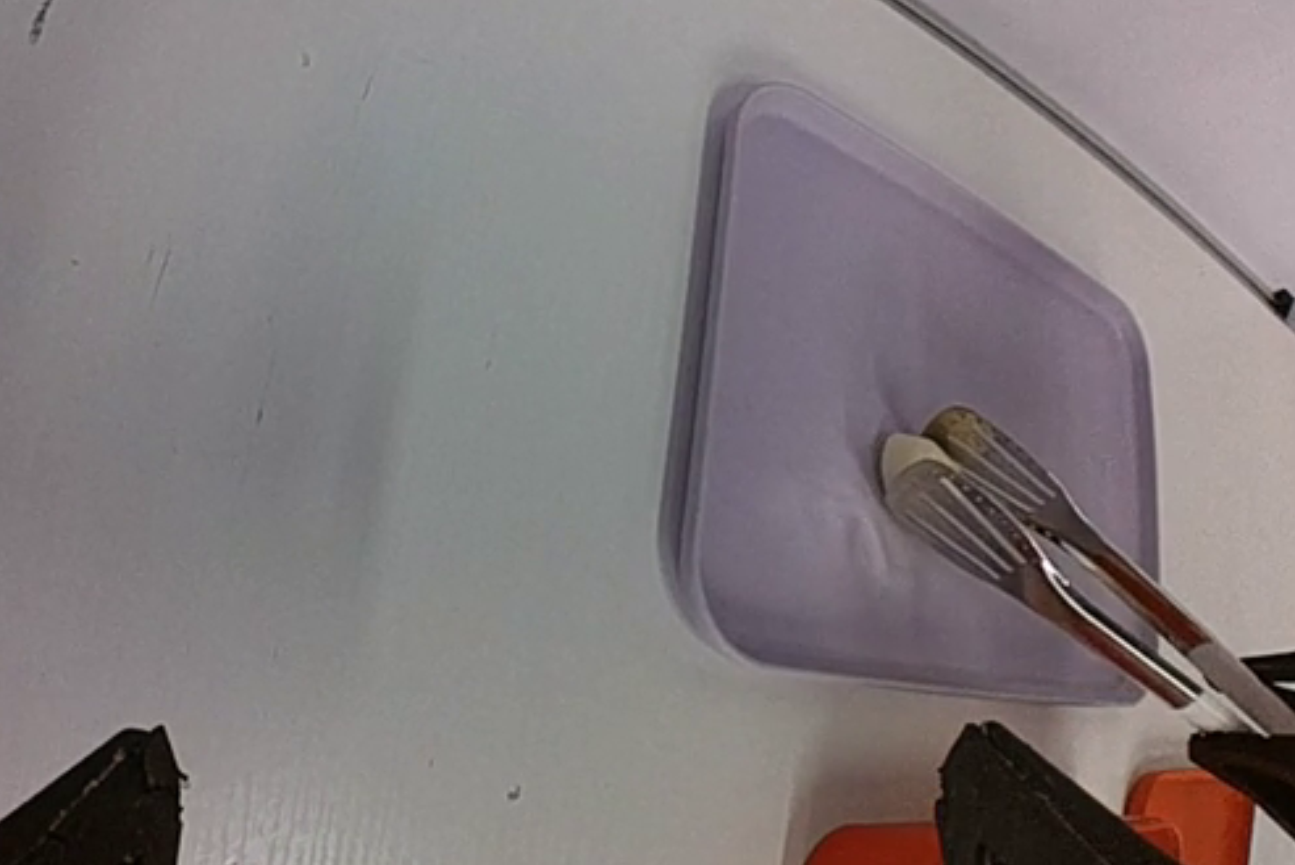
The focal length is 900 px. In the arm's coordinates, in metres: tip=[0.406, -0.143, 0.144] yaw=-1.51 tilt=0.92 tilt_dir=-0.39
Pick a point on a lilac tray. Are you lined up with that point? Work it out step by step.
Lilac tray: at (876, 298)
Where the gripper would land if lowered straight down: (289, 709)
Error right in the picture ≈ 0.212 m
Error up in the picture ≈ 0.149 m
Picture right, in the arm's axes = (cos(yaw), sin(yaw)) = (cos(-1.51), sin(-1.51)) = (0.061, -0.998)
Picture up, in the arm's axes = (-sin(yaw), cos(yaw)) = (0.998, 0.061)
Move = error right × picture right + error up × picture up = 0.212 × (0.061, -0.998) + 0.149 × (0.998, 0.061) = (0.162, -0.202) m
Target = tip + move = (0.406, -0.143) + (0.162, -0.202) = (0.568, -0.345) m
Distance to move = √(0.162² + (-0.202)²) = 0.259 m
Lined up (within 0.02 m)? 0.259 ≥ 0.02, so no
